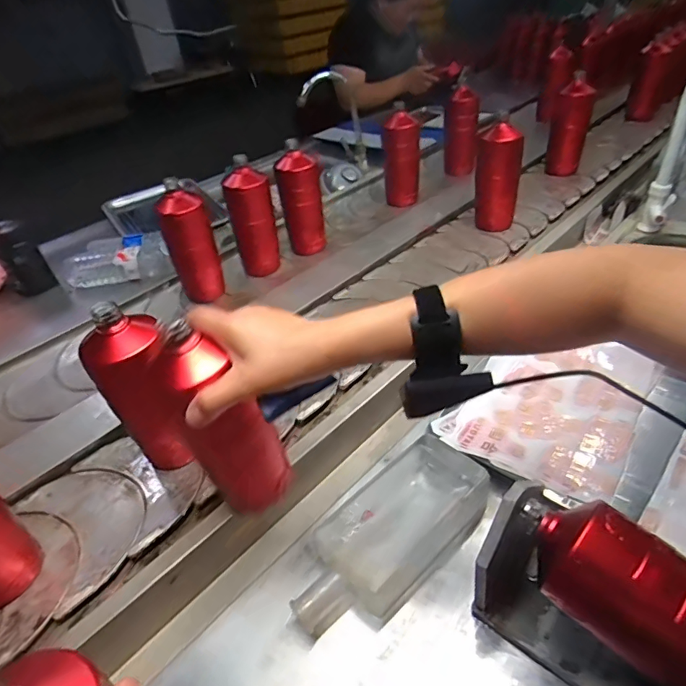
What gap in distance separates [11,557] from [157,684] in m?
0.19

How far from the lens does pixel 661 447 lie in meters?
0.54

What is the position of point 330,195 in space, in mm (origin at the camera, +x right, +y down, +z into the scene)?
(-34, -392, 1256)

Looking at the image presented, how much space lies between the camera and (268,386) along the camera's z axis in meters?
0.36

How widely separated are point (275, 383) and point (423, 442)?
23.5 centimetres

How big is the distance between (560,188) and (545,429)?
73.2 cm

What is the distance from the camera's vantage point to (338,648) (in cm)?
43.1

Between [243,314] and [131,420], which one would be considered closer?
[243,314]

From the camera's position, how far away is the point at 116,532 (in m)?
0.52

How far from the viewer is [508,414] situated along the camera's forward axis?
0.59 m

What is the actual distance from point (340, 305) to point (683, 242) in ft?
2.34

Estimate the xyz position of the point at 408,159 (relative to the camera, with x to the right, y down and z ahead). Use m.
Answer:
(0.139, -0.389, 1.005)

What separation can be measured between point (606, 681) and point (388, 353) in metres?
0.30

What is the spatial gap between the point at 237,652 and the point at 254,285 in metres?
0.61

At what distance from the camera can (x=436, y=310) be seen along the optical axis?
353 millimetres

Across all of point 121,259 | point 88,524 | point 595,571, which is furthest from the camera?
point 121,259

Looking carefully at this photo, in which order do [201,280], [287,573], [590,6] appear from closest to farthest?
[287,573]
[201,280]
[590,6]

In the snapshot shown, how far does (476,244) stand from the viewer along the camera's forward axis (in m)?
0.93

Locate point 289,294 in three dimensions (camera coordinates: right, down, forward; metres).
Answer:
(-0.101, -0.093, 0.900)

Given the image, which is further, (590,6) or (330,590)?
(590,6)

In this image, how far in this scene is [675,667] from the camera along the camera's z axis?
0.988 ft

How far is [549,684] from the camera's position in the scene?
14.84 inches

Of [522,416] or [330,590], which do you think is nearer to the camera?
[330,590]
